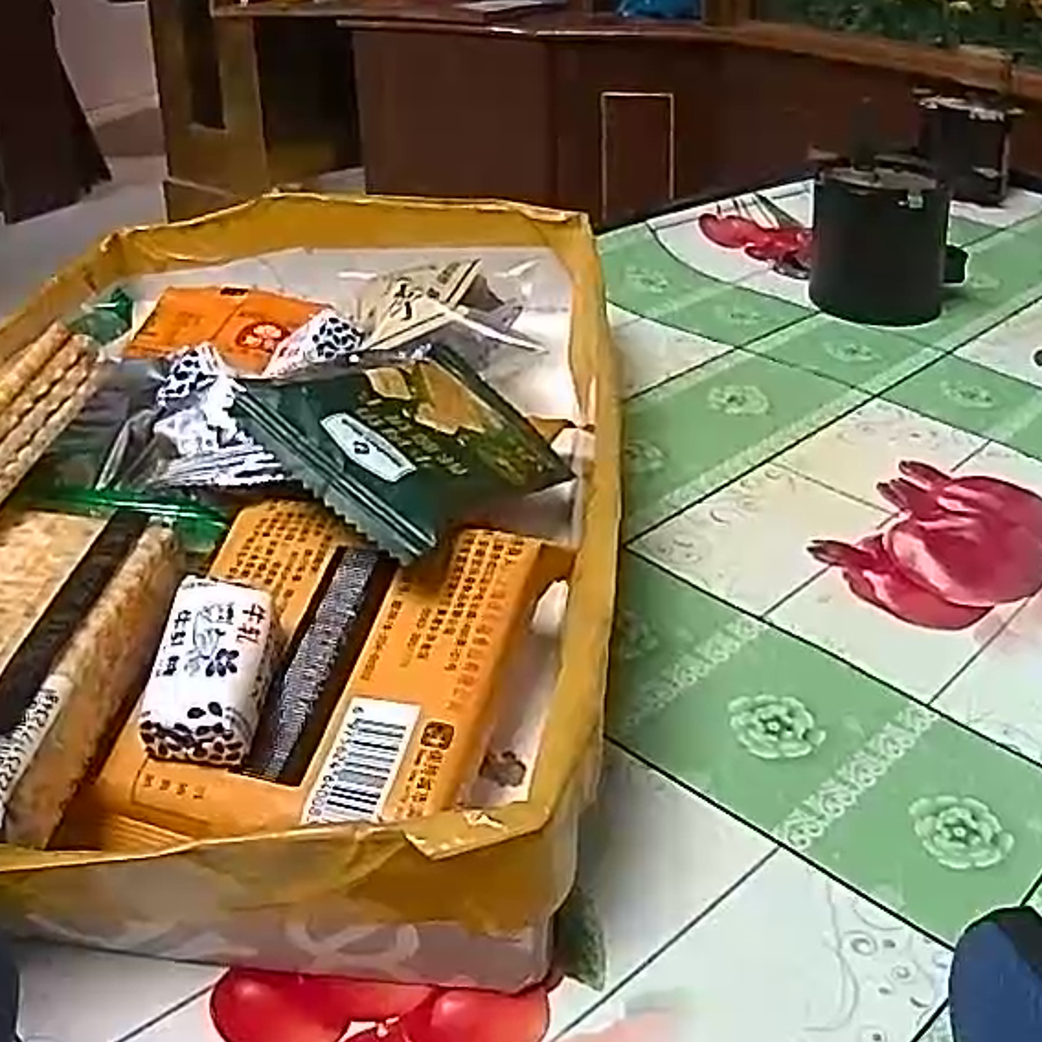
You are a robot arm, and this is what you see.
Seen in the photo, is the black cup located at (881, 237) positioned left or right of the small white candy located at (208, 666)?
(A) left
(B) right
(B)
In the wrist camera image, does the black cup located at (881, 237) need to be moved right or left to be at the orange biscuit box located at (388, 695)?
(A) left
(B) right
(A)
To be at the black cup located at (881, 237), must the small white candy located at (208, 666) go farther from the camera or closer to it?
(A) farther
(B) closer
(A)
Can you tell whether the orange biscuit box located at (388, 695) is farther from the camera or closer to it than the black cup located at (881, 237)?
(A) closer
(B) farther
(A)
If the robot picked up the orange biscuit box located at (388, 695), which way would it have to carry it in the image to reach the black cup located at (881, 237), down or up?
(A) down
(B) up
(B)
